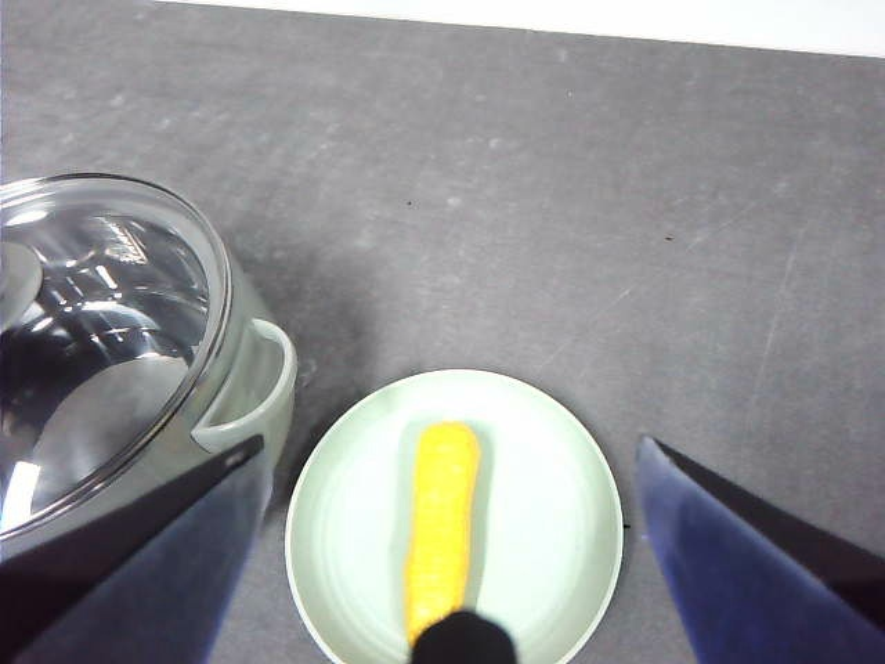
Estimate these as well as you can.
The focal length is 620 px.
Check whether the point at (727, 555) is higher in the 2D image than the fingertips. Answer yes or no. no
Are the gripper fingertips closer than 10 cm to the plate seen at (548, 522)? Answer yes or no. no
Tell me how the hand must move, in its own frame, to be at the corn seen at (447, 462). 0.3 cm to the left, 13.9 cm down, 20.7 cm forward
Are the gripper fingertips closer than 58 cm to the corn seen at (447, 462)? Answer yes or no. yes
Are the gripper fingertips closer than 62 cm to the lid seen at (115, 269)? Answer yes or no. yes
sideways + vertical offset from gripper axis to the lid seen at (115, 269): 23.0 cm to the left, 4.4 cm down
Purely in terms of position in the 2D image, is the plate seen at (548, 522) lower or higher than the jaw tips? lower
